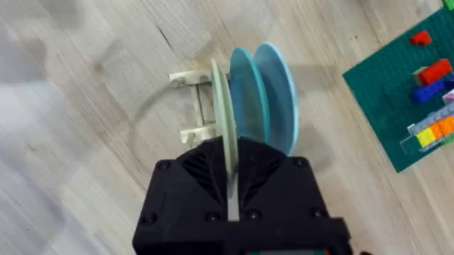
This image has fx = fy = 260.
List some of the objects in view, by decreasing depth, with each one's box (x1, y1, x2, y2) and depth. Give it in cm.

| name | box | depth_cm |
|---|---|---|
| green building baseplate | [343, 8, 454, 172] | 32.6 |
| blue toy brick | [411, 79, 446, 103] | 31.0 |
| red toy brick | [409, 30, 431, 45] | 30.8 |
| red toy brick | [418, 59, 453, 85] | 30.5 |
| yellow toy brick | [416, 127, 436, 147] | 27.3 |
| gray toy brick | [409, 102, 454, 135] | 27.1 |
| orange toy brick | [430, 123, 444, 139] | 27.1 |
| blue plate | [254, 42, 298, 155] | 22.2 |

